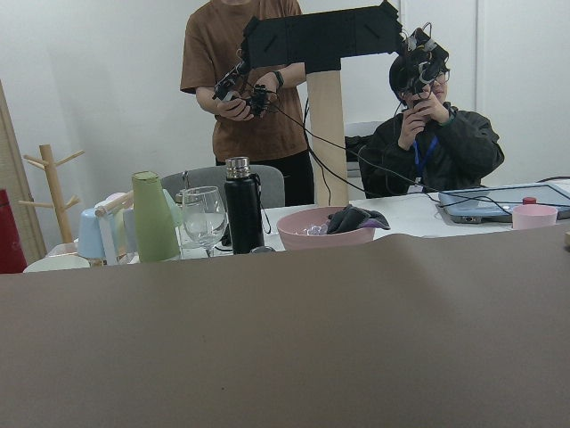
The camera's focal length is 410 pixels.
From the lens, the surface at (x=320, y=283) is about 0.52m away.
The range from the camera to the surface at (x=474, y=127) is 1.28m.
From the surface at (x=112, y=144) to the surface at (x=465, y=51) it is 2.16m.
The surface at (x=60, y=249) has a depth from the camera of 0.92m.
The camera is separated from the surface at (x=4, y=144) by 1.67m.
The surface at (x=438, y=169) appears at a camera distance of 1.40m.
